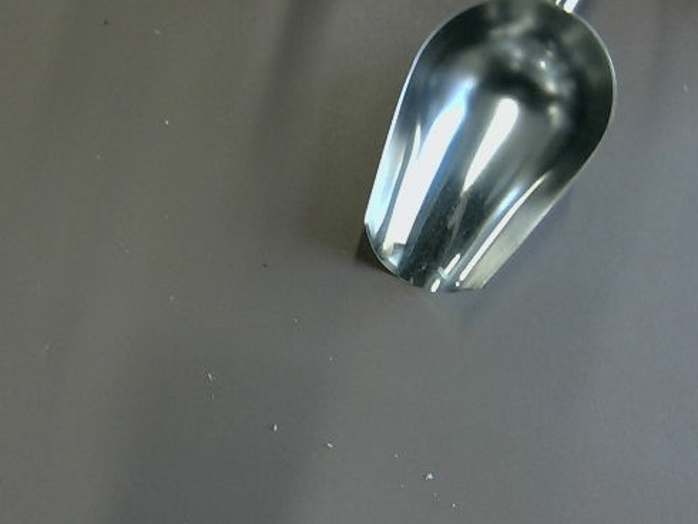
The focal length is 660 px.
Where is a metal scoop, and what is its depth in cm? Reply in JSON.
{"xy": [503, 110], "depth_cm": 33.1}
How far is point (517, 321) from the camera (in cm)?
33.9
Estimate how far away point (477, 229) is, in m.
0.326
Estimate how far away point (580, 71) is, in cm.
31.9
